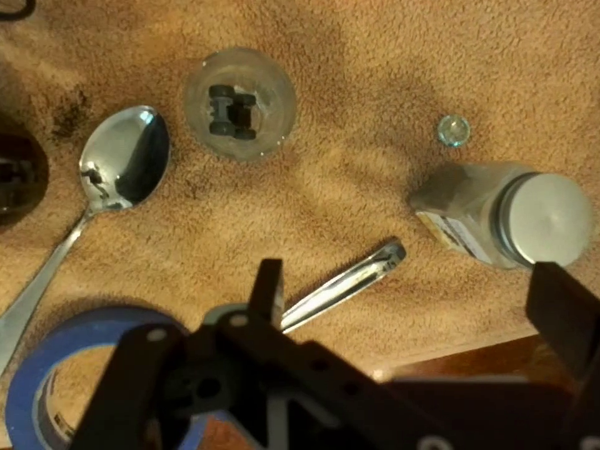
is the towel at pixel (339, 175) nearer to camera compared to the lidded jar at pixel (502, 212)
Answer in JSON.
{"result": false}
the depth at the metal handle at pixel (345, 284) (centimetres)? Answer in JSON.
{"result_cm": 28.9}
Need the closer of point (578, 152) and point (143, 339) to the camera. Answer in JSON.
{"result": "point (143, 339)"}
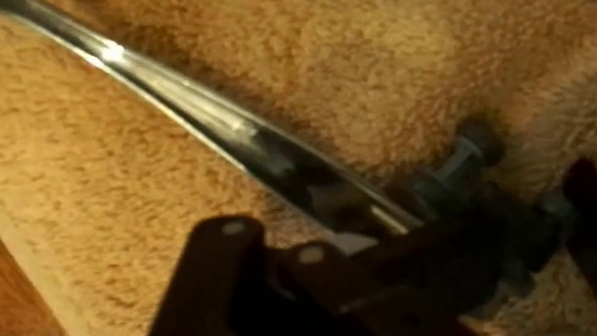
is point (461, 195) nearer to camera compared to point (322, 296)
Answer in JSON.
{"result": false}
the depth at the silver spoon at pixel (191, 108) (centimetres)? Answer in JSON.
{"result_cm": 15.1}
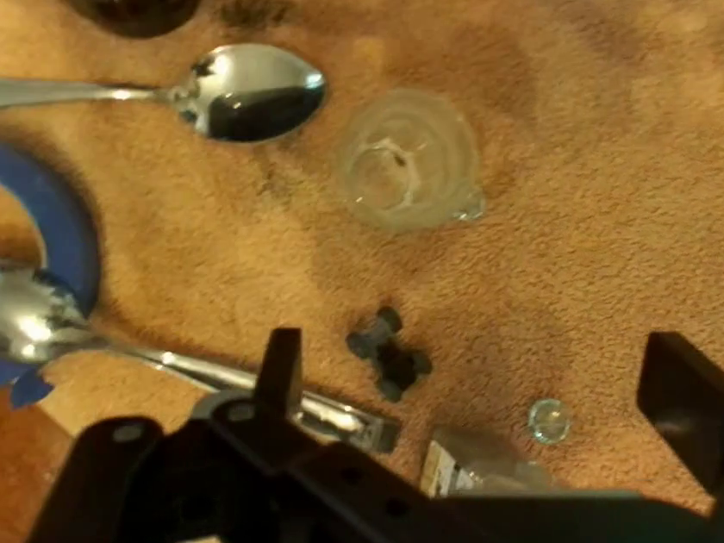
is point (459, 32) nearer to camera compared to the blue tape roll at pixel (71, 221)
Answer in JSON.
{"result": false}
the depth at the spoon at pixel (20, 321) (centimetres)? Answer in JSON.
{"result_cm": 24.7}
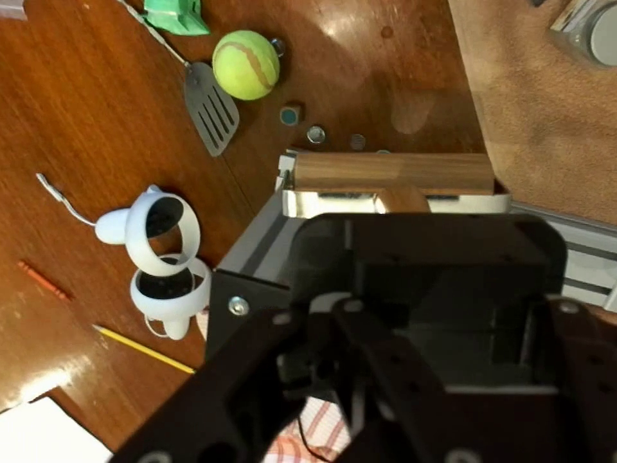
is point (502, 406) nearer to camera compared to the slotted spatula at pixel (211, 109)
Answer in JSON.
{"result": true}
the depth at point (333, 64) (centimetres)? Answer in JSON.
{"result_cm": 47.8}
